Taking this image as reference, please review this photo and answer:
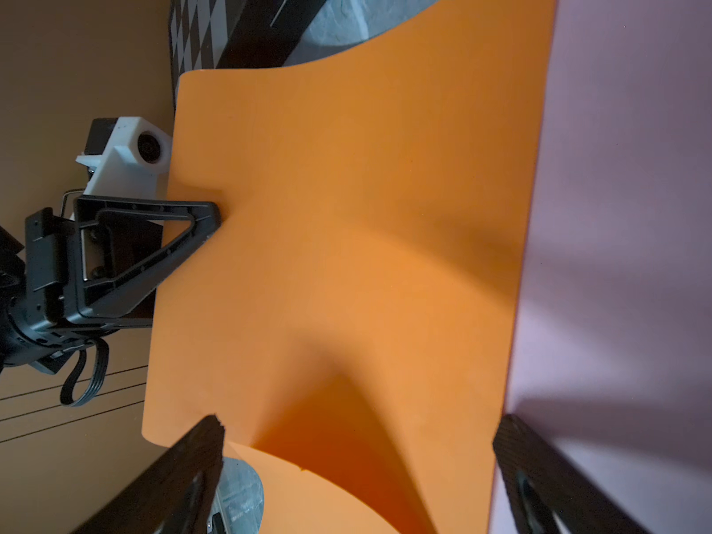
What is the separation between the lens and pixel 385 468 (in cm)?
13.5

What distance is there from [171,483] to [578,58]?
143 mm

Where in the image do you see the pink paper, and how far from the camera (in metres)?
[659,278], 0.068 metres

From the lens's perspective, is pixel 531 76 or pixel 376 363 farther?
pixel 376 363

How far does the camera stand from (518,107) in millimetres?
89

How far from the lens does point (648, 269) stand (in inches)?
2.73

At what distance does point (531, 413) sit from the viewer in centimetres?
9.3

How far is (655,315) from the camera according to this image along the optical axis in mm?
69

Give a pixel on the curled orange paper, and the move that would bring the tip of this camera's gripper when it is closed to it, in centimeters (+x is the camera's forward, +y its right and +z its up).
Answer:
(359, 230), offset (4.3, 0.0, 6.5)

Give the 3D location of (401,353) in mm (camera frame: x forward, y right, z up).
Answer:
(127, 19, -34)

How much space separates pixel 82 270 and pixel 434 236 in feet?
0.60

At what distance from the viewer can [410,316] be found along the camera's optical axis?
12.4 centimetres

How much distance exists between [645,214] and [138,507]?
127 mm

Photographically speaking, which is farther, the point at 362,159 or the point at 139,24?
the point at 139,24

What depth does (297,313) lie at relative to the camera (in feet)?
0.51

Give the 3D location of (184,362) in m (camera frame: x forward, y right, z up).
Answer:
(0.179, -0.101, -0.053)

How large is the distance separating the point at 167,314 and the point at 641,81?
0.23 meters

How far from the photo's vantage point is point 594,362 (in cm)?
7.9

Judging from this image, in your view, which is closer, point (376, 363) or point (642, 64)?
point (642, 64)
